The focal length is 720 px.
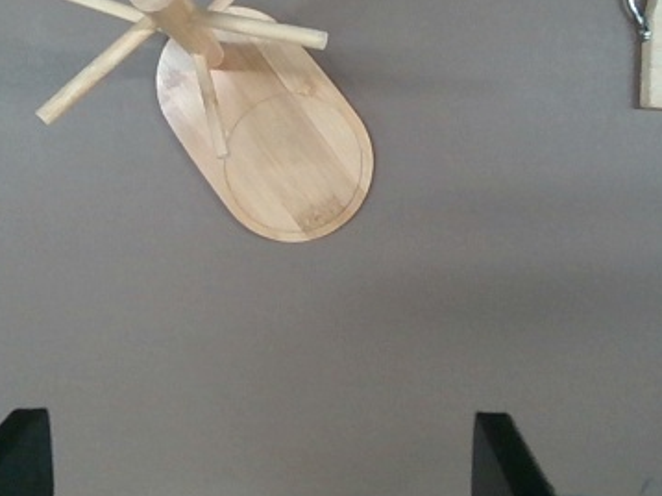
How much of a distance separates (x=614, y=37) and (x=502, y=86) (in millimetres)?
111

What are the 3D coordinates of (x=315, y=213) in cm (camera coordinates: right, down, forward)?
(-1.4, -3.1, 62.6)

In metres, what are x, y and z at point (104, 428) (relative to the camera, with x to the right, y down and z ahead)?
(-0.204, 0.161, 0.651)

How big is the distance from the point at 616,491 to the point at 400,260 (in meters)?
0.30

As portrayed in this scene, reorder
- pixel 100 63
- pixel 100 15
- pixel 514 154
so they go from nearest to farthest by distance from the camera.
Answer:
pixel 100 63 → pixel 100 15 → pixel 514 154

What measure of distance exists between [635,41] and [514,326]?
27.7 cm

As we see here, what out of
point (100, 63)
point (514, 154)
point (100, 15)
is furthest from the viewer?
point (514, 154)

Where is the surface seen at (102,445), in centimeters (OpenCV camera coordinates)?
(-20.6, 17.6, 65.4)

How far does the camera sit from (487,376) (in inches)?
26.37

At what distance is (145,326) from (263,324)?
0.344 ft

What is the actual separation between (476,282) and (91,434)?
1.218ft

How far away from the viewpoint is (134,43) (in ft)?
1.21

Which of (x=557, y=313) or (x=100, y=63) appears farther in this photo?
(x=557, y=313)

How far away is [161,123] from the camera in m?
0.61

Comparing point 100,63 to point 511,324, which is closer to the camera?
point 100,63

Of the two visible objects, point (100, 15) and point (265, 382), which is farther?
point (265, 382)

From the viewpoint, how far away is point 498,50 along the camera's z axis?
626 mm

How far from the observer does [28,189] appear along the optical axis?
0.61 meters

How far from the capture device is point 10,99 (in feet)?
1.97

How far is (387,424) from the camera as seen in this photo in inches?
26.38

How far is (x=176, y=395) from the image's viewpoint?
65.2 cm

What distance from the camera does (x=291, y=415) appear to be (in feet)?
2.17

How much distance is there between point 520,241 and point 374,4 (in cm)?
24.8
